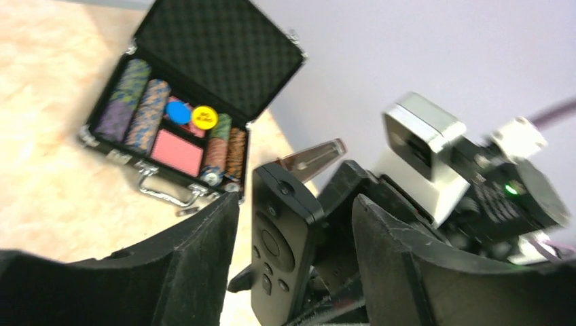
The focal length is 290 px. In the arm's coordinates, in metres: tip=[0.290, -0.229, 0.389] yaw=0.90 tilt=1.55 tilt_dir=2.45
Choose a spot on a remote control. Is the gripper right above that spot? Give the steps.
Remote control: pixel (286, 208)
Going straight down, the gripper lands at: (78, 314)
Error right in the picture ≈ -0.019 m (as if seen from straight overhead; perspective puts the point's pixel right of the landing spot)
Error up in the picture ≈ -0.019 m (as if seen from straight overhead; perspective puts the point's pixel above the landing spot)
Picture right, in the arm's axes = (cos(yaw), sin(yaw)) = (cos(0.90), sin(0.90)) = (0.622, 0.783)
Picture up, in the arm's axes = (-sin(yaw), cos(yaw)) = (-0.783, 0.622)
Move = error right × picture right + error up × picture up = -0.019 × (0.622, 0.783) + (-0.019) × (-0.783, 0.622) = (0.003, -0.027) m
Target = tip + move = (0.290, -0.229) + (0.003, -0.027) = (0.293, -0.256) m
Length of the move = √(0.003² + (-0.027)²) = 0.027 m
Lined up (within 0.02 m)? 0.027 ≥ 0.02, so no
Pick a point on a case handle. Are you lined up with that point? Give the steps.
Case handle: pixel (149, 170)
Going straight down, the gripper lands at: (78, 314)
Error right in the picture ≈ 0.008 m
Error up in the picture ≈ 0.208 m
Picture right, in the arm's axes = (cos(yaw), sin(yaw)) = (cos(0.90), sin(0.90)) = (0.622, 0.783)
Picture up, in the arm's axes = (-sin(yaw), cos(yaw)) = (-0.783, 0.622)
Move = error right × picture right + error up × picture up = 0.008 × (0.622, 0.783) + 0.208 × (-0.783, 0.622) = (-0.158, 0.136) m
Target = tip + move = (0.290, -0.229) + (-0.158, 0.136) = (0.132, -0.093) m
Length of the move = √((-0.158)² + 0.136²) = 0.208 m
Lined up (within 0.02 m)? 0.208 ≥ 0.02, so no
